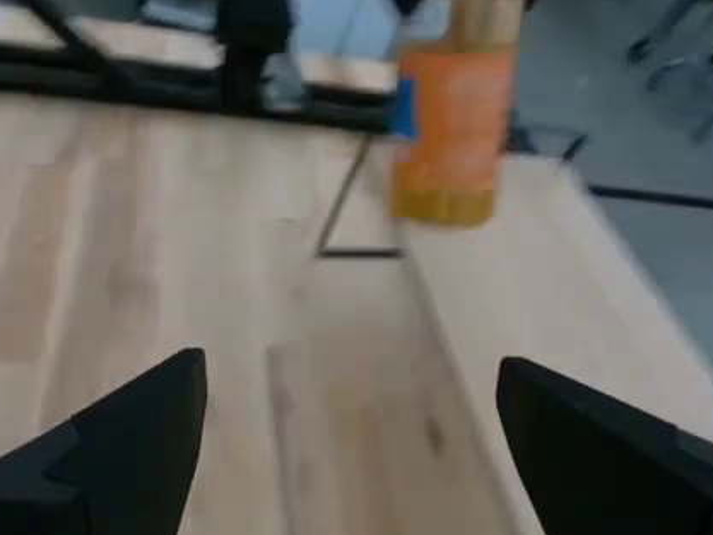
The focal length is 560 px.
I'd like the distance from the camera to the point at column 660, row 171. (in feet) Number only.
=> 8.2
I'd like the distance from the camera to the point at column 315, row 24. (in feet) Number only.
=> 6.1
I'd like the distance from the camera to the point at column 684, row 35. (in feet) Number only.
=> 10.6
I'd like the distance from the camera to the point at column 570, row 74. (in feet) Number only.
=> 9.5
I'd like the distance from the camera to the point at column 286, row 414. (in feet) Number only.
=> 1.4
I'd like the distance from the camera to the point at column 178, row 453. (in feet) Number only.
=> 0.3
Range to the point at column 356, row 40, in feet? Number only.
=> 6.3
